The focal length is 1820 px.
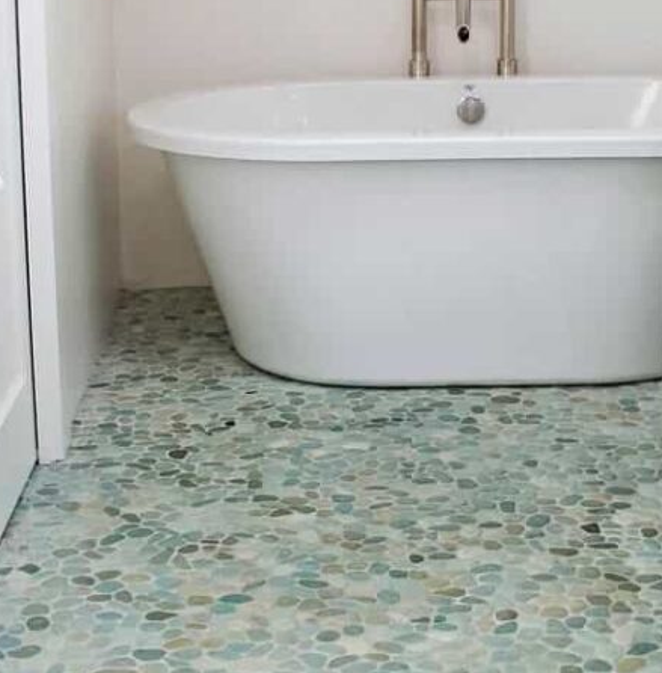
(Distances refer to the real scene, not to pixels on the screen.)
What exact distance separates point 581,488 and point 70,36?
4.92 ft

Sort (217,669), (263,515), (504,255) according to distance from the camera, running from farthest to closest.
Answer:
(504,255) → (263,515) → (217,669)

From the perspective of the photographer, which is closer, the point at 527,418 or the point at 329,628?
the point at 329,628

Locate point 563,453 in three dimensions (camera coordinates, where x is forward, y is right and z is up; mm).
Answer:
(3800, 485, -245)

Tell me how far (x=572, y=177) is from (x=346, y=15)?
3.85 ft

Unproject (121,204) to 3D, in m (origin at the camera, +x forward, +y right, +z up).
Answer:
(5.05, -0.58, 0.36)

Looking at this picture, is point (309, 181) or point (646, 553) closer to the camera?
point (646, 553)

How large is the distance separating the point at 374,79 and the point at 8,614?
7.34 ft

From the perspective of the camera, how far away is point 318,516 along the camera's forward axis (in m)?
3.48

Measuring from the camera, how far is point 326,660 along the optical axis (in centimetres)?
290

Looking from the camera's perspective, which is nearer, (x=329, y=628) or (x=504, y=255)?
(x=329, y=628)

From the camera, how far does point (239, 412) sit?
4.08 meters

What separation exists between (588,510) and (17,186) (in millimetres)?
1295

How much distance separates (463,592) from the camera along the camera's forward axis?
314cm

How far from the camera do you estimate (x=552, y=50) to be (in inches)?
197

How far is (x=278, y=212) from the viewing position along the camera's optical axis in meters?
4.10

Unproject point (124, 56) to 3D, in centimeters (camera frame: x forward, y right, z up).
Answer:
(501, -56, 77)

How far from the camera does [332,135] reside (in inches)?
161

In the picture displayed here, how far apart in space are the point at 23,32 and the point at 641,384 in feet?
5.42

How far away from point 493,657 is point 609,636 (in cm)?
20

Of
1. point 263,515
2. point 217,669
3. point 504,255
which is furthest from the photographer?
point 504,255

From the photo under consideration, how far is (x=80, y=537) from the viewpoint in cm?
341

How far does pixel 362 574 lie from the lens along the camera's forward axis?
3.22 m
